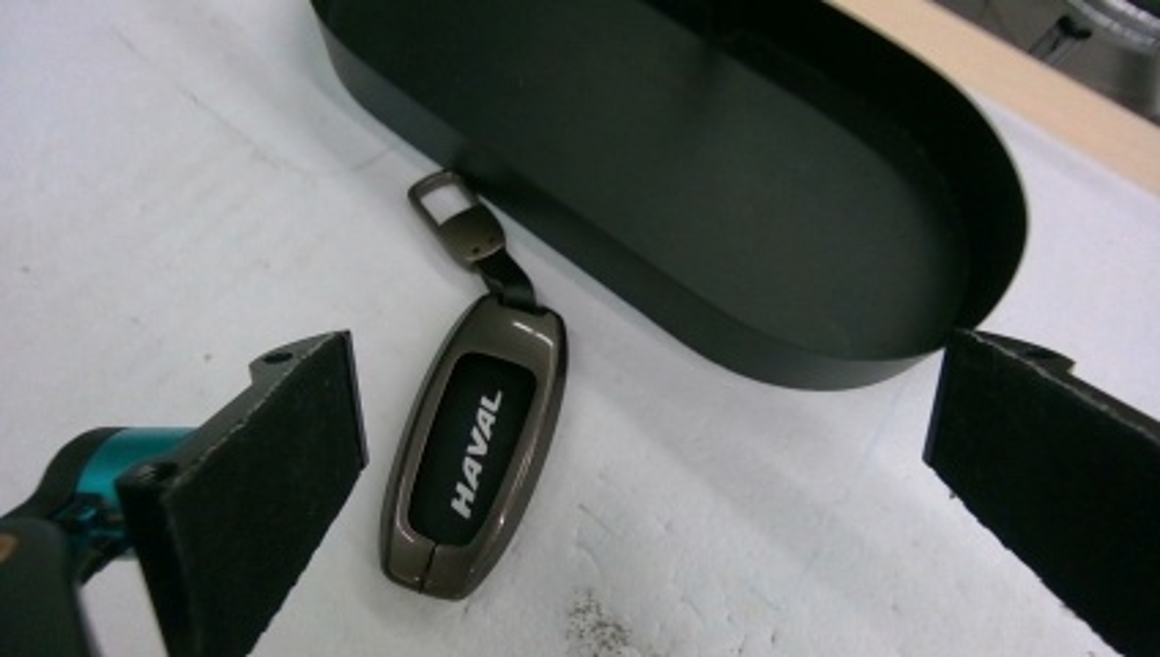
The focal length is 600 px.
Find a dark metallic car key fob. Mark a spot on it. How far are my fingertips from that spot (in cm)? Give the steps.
Where the fingertips would meet: pixel (626, 362), depth ≈ 11.2 cm
Dark metallic car key fob: pixel (477, 439), depth ≈ 17.0 cm
Forward = object depth - fingertip depth = 17.0 - 11.2 = 5.8 cm
Right of the fingertips ≈ -3.8 cm
Down from the fingertips ≈ 2.5 cm
Total distance = sqrt(forward^2 + right^2 + down^2) = sqrt(5.8^2 + (-3.8)^2 + 2.5^2) = 7.4 cm
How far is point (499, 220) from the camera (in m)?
0.217
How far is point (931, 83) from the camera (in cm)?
24.0
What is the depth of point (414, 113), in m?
0.209
